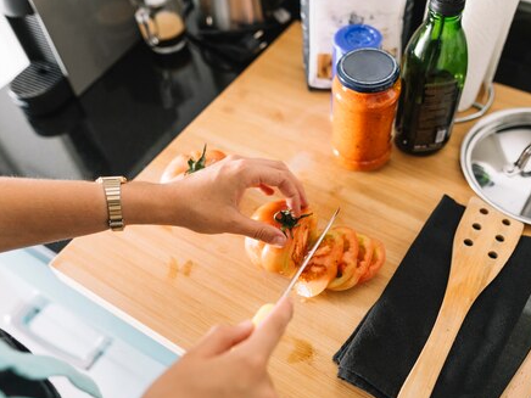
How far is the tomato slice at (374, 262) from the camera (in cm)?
75.5
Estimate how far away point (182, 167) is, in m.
0.861
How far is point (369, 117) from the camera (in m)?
0.774
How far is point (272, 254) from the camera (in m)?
0.756
